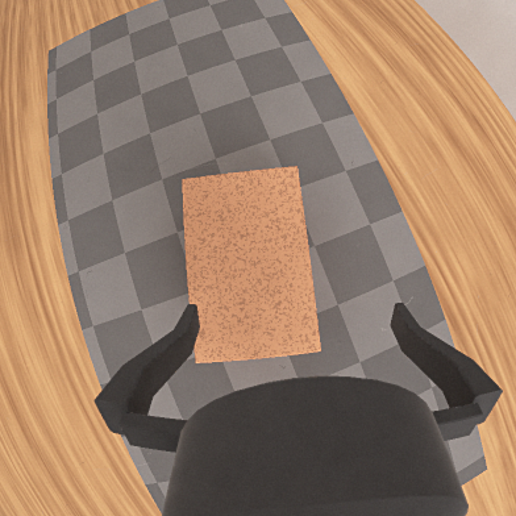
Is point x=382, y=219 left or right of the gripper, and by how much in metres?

0.064 meters right, roughly.

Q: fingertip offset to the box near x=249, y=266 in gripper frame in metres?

To get to the box: 0.023 meters left, 0.011 meters up and 0.030 meters forward.

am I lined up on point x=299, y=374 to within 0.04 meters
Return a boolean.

False

